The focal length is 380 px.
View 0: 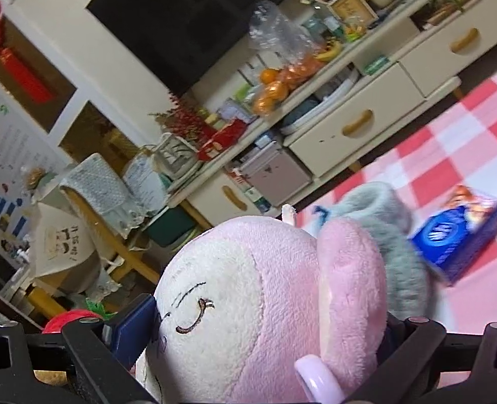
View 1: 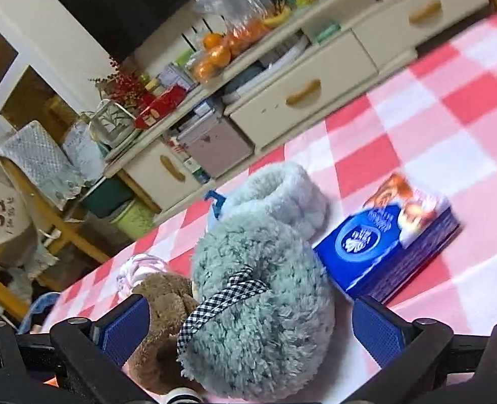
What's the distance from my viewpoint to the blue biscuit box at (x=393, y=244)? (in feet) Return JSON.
{"answer_ft": 0.6}
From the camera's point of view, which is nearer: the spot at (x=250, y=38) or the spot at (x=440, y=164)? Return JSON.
{"answer": "spot at (x=440, y=164)"}
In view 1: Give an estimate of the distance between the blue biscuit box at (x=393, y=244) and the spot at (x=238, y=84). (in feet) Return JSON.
{"answer_ft": 4.2}
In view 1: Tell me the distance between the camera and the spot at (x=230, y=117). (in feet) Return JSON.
{"answer_ft": 4.5}
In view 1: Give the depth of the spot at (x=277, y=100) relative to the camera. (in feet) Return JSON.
{"answer_ft": 4.3}
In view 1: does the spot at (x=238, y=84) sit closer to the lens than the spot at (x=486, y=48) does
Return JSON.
{"answer": false}
